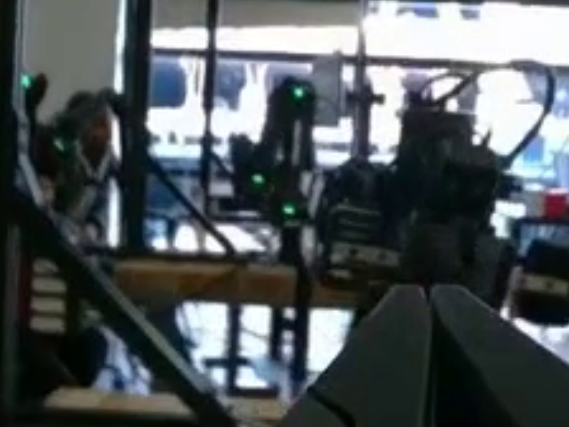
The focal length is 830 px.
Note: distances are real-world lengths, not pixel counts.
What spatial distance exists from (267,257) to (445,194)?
4.095 ft

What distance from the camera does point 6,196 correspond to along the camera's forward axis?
29.14 inches

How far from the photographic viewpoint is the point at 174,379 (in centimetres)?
74.6

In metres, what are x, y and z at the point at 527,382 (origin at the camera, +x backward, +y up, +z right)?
(-0.076, -0.016, 0.023)

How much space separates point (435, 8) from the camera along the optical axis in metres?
4.304

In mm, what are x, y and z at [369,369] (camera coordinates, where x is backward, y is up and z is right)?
(-80, -15, 8)

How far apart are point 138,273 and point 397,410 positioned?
1.724m

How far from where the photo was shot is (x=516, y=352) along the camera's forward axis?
0.083 meters

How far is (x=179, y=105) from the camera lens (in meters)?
3.715

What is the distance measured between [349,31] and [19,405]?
3.802m

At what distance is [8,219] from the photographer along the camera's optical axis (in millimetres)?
742

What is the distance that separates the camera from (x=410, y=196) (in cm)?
57.3

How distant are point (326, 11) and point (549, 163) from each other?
1.446 meters

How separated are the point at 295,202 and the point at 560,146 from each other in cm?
285.5

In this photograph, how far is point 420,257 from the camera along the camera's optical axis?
54.0 centimetres

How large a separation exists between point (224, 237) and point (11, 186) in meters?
1.240

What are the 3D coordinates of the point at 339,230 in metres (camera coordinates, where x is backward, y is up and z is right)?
(-0.553, -0.011, 0.038)

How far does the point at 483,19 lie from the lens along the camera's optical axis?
4286 mm
